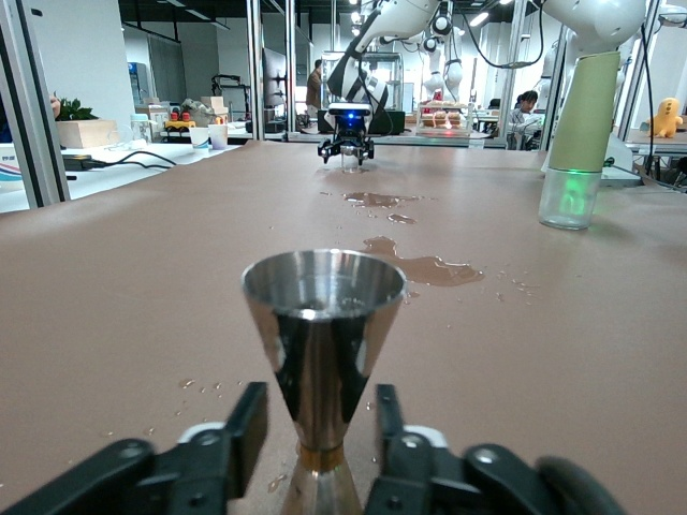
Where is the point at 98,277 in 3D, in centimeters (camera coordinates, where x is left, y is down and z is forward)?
(24.5, 1.5, 40.8)

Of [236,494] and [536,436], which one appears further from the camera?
[536,436]

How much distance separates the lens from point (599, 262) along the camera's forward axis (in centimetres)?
47.8

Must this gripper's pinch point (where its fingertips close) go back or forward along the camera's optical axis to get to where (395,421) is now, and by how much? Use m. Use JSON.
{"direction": "back", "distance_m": 0.033}

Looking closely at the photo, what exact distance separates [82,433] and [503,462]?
216 mm

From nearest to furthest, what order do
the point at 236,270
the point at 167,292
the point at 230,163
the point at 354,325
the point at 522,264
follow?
the point at 354,325 → the point at 167,292 → the point at 236,270 → the point at 522,264 → the point at 230,163

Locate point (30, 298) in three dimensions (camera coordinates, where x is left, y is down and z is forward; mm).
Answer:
(278, 32, 362)

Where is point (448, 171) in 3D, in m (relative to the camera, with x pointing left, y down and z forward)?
(-0.268, -0.240, 1.100)

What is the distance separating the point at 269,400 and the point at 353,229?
36.6 cm

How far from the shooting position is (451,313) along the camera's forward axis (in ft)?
1.16

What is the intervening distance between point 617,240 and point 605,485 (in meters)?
0.46

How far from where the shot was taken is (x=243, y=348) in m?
0.30

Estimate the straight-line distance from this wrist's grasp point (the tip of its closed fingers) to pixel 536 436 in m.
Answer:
0.13

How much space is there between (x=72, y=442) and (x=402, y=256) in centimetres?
35.3

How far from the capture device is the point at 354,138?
42.08 inches

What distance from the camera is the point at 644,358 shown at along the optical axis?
29.5cm

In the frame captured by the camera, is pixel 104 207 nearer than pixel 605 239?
No

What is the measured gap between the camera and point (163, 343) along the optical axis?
0.984 feet

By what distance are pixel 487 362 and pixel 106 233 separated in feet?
1.62

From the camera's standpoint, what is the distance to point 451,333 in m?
0.32

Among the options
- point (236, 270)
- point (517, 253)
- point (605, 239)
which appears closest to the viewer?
point (236, 270)

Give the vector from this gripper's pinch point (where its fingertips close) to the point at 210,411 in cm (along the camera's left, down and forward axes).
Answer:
(6.7, 2.3, 7.2)

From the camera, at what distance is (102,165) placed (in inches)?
43.04

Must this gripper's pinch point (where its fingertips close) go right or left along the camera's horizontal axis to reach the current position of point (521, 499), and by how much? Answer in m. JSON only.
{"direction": "right", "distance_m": 0.049}

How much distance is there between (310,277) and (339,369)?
0.04 metres

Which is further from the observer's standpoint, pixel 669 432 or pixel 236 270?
pixel 236 270

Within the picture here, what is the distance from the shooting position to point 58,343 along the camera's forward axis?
11.68 inches
